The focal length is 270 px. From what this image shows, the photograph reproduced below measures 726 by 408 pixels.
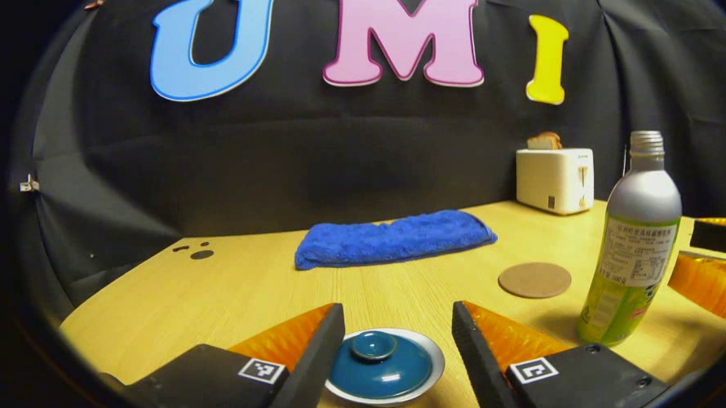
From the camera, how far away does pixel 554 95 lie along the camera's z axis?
0.490 metres

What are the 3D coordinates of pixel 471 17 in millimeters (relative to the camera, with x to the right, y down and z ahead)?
(241, -502, 429)

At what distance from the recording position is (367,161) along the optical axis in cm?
55.1

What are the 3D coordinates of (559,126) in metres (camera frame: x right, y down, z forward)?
(0.514, -0.228, 0.520)

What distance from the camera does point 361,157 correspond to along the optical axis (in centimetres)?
54.5

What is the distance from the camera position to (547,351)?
70mm

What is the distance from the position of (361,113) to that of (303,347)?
497 millimetres

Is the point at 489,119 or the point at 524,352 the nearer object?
the point at 524,352

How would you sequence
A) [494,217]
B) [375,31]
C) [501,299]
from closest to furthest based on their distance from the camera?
[501,299], [375,31], [494,217]

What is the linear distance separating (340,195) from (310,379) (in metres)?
0.503

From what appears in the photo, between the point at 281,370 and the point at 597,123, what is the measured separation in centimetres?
89.7

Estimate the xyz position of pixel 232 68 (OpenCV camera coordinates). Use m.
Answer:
(-0.277, -0.302, 0.418)

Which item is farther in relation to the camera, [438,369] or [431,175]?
[431,175]

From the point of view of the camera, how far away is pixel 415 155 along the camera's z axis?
1.832ft

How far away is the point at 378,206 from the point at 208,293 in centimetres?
41.0

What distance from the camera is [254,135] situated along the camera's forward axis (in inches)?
19.36

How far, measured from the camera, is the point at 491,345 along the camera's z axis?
0.288 ft

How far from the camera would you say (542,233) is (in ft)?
1.294

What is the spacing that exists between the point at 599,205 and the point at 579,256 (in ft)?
1.162

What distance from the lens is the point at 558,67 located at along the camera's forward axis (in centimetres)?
45.7

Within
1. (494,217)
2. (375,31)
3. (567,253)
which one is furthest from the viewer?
(494,217)

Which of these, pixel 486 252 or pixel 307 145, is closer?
pixel 486 252

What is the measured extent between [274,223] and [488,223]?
1.557ft
